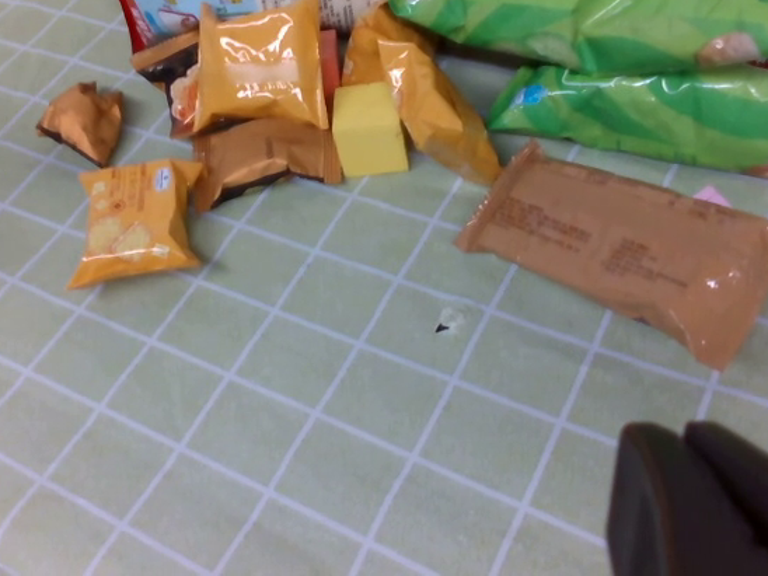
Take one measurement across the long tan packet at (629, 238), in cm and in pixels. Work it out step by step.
True size ≈ 13.2 cm
Endpoints: (500, 177), (764, 303)
Apparent size = sqrt((764 - 500)^2 + (303 - 177)^2) = 293 px
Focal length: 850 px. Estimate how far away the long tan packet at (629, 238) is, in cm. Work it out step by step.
Depth = focal length * true size / apparent size = 850 * 13.2 / 293 = 38.3 cm
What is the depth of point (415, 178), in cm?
44.7
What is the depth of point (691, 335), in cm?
32.3
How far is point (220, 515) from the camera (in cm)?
35.2
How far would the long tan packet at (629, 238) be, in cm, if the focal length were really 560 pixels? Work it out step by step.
Depth = focal length * true size / apparent size = 560 * 13.2 / 293 = 25.2 cm
